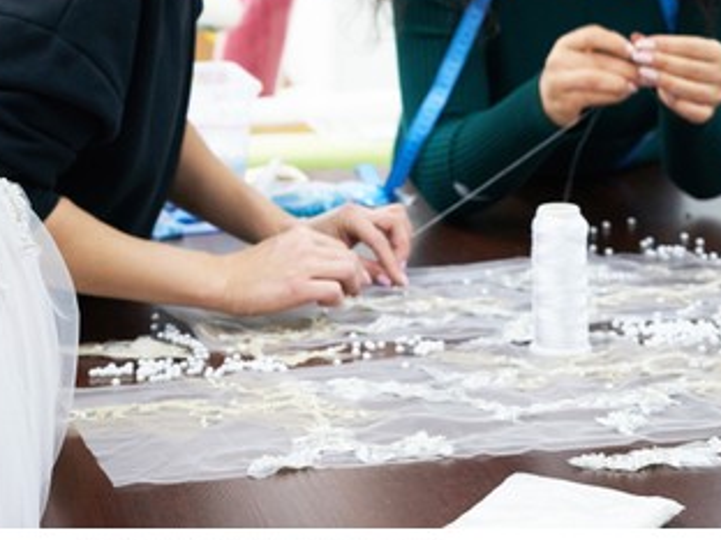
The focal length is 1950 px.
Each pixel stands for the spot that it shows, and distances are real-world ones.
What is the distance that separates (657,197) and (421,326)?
736 mm

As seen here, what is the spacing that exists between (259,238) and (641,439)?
0.78 meters

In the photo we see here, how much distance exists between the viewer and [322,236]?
1.94 metres

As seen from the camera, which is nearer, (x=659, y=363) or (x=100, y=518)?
(x=100, y=518)

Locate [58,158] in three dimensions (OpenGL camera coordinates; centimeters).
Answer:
(-28, 10, -179)

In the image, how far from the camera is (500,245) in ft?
7.60

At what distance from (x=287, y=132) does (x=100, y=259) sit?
2208 mm

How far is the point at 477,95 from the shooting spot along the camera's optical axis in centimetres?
260

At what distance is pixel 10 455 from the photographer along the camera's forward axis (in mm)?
1320

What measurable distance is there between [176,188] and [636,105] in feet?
2.35

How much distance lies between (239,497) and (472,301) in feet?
2.08

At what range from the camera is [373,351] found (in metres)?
1.81

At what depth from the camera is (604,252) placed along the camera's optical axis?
224 cm

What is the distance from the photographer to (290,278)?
188 centimetres

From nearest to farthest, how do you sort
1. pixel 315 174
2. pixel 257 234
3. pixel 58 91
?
1. pixel 58 91
2. pixel 257 234
3. pixel 315 174

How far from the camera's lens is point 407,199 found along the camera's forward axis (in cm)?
260

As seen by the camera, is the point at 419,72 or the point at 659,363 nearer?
the point at 659,363

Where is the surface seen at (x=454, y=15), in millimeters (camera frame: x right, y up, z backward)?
(123, 335, -2569)

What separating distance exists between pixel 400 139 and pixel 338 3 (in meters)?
3.23

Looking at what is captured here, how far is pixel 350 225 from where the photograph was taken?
2092mm

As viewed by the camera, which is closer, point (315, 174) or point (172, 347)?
point (172, 347)

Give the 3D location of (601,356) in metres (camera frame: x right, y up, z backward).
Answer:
(0.22, -0.08, -1.79)

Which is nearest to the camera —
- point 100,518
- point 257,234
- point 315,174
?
point 100,518
